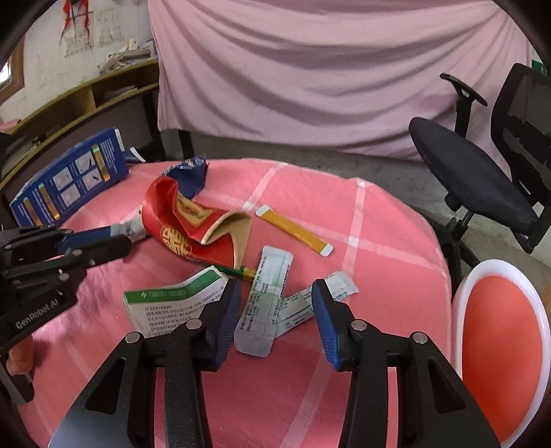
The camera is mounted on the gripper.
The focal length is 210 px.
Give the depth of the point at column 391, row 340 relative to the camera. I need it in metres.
Somewhere near 0.067 meters.
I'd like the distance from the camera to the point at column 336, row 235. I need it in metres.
About 0.183 meters from the camera.
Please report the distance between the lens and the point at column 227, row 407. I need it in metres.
Depth: 0.082 meters.
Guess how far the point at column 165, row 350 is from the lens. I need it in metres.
Roughly 0.063 meters from the viewpoint.
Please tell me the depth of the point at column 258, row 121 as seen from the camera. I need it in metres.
0.884 meters.
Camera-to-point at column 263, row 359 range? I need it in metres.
Maybe 0.105 meters.
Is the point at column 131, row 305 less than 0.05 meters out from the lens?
no
